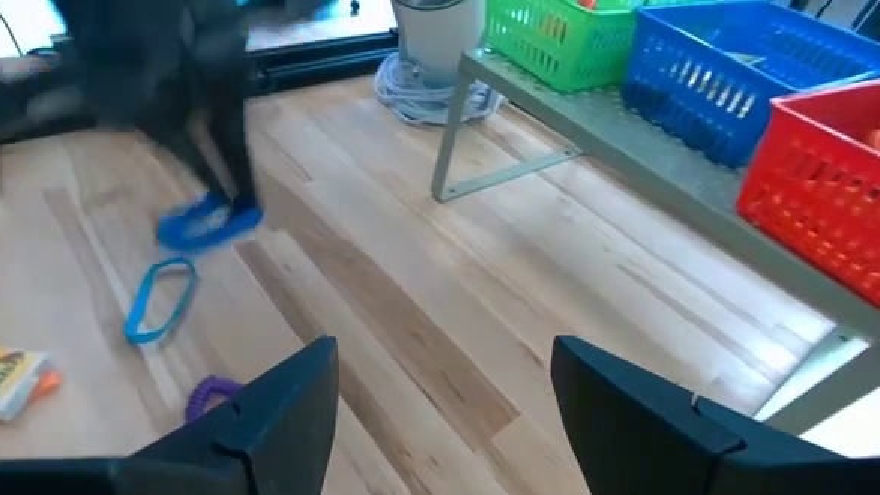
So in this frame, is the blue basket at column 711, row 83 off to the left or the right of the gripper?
Right.

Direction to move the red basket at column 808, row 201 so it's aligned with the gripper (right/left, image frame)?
Left.

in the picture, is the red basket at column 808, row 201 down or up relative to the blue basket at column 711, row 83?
Down.

